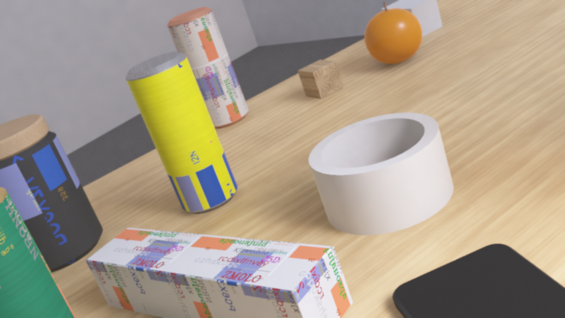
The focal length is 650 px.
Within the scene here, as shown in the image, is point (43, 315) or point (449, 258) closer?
point (43, 315)

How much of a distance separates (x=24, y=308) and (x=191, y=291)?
96 mm

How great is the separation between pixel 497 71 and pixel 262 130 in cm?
25.1

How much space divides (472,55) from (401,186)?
338 mm

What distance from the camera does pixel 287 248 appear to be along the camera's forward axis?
38.4cm

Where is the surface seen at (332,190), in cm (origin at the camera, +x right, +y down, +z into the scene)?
(3.4, 2.1, 44.8)

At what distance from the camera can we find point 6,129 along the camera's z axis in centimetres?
54.9

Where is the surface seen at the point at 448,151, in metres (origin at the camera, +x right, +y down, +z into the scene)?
(0.133, -0.006, 0.524)

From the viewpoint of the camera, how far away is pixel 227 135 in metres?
0.738

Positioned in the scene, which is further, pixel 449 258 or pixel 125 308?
pixel 125 308

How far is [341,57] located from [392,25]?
0.491 ft

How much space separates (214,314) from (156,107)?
198 millimetres

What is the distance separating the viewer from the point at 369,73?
0.776 m

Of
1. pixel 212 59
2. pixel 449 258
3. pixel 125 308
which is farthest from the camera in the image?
pixel 212 59

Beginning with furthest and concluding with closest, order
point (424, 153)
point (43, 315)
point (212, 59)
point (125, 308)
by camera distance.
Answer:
point (212, 59), point (125, 308), point (424, 153), point (43, 315)

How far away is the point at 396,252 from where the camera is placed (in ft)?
1.377

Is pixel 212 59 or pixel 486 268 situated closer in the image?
pixel 486 268

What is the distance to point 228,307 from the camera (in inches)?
15.15

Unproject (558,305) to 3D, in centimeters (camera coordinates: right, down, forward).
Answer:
(13.4, 7.1, 31.8)

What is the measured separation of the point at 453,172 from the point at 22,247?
30.4cm

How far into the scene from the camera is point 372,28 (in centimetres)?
75.2

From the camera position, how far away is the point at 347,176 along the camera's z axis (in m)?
0.433

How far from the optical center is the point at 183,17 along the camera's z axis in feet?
2.385
